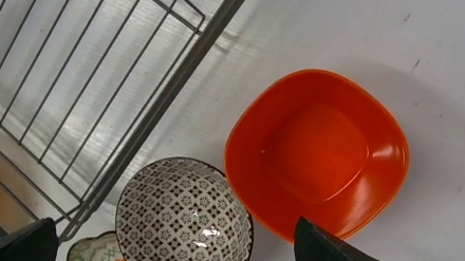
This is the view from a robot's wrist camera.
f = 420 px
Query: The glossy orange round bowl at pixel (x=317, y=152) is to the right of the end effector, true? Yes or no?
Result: yes
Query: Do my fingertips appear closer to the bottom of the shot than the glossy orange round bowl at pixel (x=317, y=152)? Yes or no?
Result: Yes.
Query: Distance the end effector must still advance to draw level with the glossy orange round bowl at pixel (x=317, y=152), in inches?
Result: About 6in along the axis.
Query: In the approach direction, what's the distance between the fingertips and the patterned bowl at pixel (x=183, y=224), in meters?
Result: Still 0.12m.
